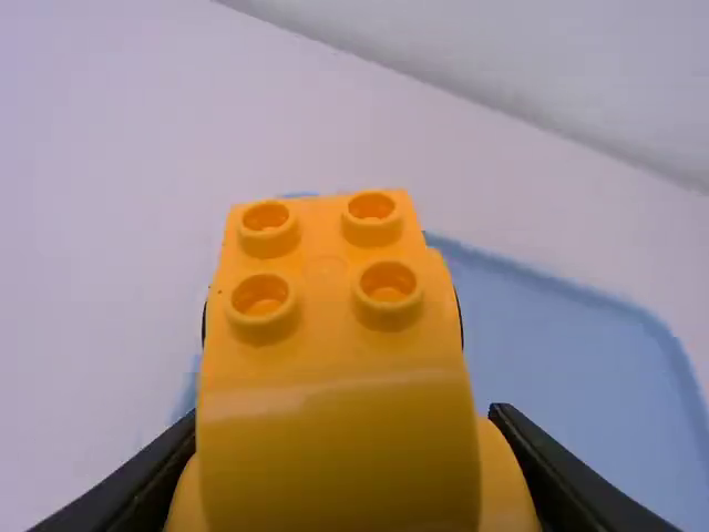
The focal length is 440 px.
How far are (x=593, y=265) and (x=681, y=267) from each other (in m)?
0.10

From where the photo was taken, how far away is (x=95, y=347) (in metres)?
0.18

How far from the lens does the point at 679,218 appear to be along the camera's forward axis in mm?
397

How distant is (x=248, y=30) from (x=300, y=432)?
14.89 inches

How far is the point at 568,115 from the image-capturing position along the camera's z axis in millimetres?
400

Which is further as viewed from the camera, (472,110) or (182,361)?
(472,110)

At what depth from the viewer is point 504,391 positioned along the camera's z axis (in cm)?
22.8

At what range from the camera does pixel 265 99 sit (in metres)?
0.31

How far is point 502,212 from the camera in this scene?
1.051 feet

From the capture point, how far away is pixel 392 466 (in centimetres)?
5.4

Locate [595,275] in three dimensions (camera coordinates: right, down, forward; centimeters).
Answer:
(17.3, 0.3, 31.1)

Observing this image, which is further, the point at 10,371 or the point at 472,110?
the point at 472,110

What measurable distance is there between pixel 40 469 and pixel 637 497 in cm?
26.5

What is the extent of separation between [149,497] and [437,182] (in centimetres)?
28.6

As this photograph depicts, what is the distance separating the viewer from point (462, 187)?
321mm

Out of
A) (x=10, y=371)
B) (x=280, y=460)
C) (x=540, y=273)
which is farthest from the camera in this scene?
(x=540, y=273)

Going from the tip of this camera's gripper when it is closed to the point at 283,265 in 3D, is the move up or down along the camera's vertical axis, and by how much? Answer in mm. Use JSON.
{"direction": "up", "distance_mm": 36}

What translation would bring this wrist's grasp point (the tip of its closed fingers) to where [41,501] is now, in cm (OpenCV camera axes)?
(-11.0, 4.5, 5.5)

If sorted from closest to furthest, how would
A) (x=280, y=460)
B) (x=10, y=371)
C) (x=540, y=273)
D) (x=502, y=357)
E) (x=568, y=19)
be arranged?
(x=280, y=460) < (x=10, y=371) < (x=502, y=357) < (x=540, y=273) < (x=568, y=19)

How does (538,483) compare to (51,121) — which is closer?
(538,483)

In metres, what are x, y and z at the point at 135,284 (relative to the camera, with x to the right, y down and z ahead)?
(-0.104, 0.006, 0.204)

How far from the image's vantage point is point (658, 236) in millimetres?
368

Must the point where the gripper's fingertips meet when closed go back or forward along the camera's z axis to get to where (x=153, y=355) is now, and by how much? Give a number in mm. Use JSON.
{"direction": "forward", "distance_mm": 94}

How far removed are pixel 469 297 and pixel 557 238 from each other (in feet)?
0.37

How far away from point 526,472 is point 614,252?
0.32 metres

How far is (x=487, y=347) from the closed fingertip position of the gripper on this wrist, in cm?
16.4

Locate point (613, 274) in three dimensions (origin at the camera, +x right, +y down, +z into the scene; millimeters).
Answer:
(190, 2, 319)
